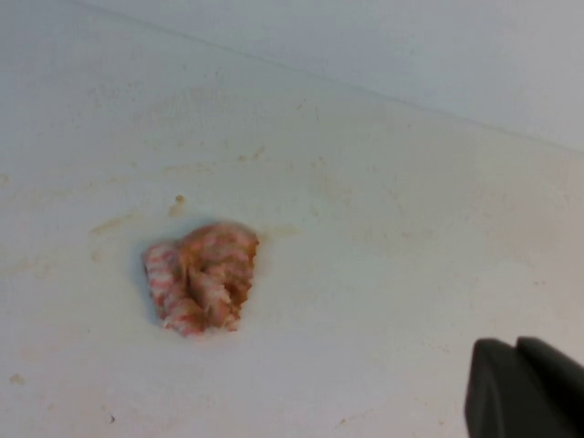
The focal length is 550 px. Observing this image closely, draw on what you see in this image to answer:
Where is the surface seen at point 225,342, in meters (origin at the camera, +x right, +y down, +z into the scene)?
(-0.047, 0.093, 0.439)

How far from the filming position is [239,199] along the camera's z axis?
1.671 ft

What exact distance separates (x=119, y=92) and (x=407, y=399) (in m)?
0.40

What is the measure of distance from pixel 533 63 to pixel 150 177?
0.36 meters

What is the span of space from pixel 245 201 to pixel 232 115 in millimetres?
106

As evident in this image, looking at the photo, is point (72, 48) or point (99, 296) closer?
point (99, 296)

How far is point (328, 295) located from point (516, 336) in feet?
0.50

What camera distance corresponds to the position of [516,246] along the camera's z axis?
485mm

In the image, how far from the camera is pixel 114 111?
0.56m

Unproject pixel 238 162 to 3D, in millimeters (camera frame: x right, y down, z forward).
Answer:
(-44, -61, 531)

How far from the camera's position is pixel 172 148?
537 mm

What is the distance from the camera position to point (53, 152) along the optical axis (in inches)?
20.75

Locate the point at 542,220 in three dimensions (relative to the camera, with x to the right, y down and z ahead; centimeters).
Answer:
(23.2, -0.5, 50.0)

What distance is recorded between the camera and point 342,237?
488 millimetres

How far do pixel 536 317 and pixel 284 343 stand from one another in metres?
0.21

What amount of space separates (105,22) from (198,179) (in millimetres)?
239

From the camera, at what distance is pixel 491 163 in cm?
53.2

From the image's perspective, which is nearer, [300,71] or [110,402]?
[110,402]

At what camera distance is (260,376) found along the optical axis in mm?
425

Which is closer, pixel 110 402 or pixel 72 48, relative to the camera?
pixel 110 402

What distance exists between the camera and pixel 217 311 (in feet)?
1.42
